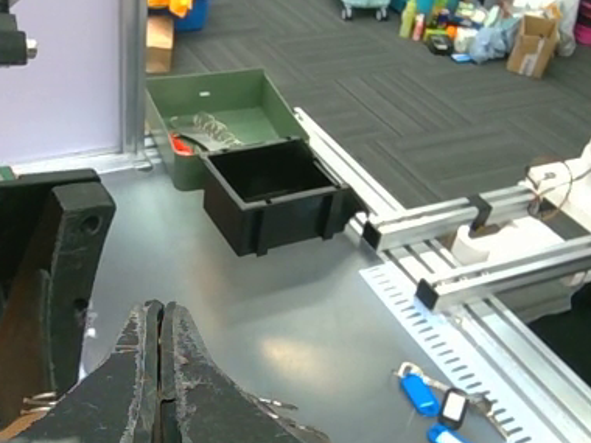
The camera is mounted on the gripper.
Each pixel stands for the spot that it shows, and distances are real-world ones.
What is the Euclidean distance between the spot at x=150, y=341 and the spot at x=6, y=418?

About 154 millimeters.

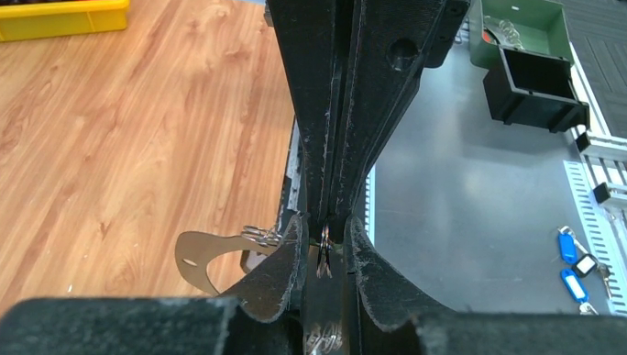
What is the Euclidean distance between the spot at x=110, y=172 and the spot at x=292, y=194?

About 240 millimeters.

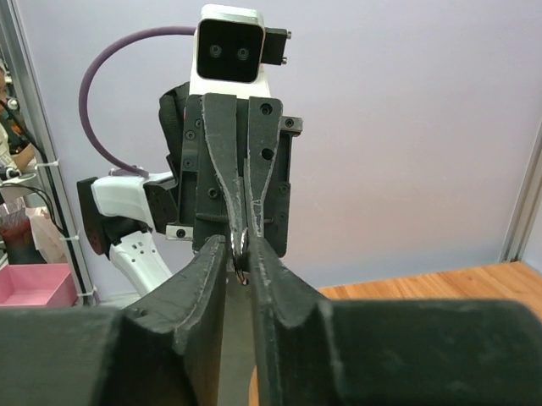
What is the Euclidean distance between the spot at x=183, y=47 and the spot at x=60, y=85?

About 222 millimeters.

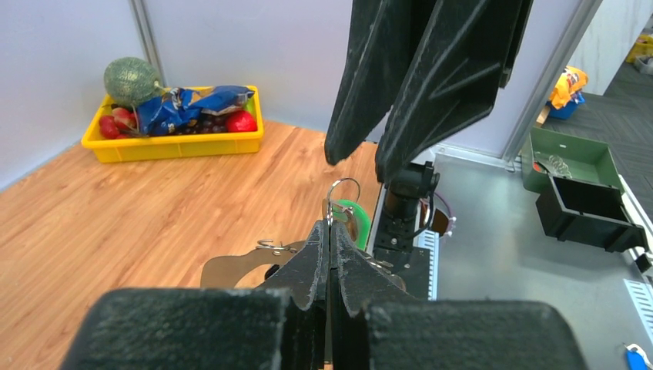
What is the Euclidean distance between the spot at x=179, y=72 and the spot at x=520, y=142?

About 955 millimeters.

